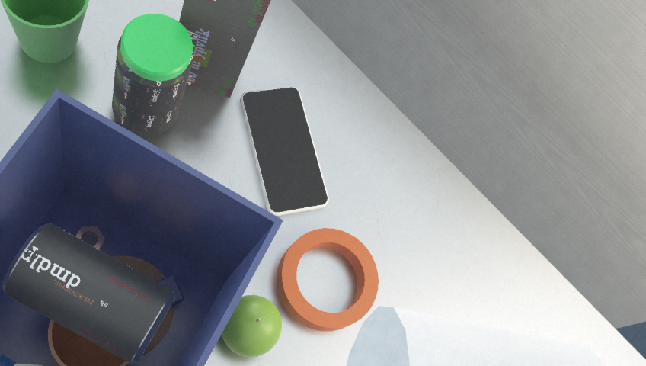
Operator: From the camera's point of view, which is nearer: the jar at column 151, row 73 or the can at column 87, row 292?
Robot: The can
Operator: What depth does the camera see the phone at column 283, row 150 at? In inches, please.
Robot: 33.2 in
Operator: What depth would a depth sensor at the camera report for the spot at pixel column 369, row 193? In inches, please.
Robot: 34.1 in
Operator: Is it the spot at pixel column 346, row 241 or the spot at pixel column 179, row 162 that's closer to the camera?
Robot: The spot at pixel column 179, row 162
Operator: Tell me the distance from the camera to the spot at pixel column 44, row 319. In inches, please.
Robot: 28.2 in
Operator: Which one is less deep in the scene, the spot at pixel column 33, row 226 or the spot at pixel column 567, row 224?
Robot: The spot at pixel column 33, row 226
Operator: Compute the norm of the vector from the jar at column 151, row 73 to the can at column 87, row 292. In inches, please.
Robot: 8.3 in
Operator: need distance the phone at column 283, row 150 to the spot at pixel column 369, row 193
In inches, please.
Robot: 4.4 in
